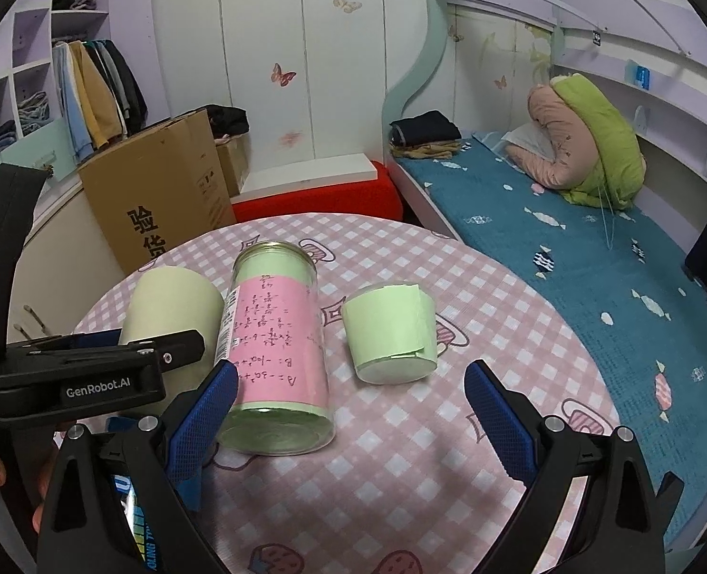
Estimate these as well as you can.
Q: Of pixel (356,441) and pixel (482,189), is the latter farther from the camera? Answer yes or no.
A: yes
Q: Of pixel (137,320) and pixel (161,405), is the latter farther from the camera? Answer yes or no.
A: no
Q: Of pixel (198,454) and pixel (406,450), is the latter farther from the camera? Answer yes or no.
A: yes
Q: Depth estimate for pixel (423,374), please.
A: 6.9 inches
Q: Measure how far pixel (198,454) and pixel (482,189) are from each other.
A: 45.7 inches
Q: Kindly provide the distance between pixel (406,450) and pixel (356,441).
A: 1.2 inches
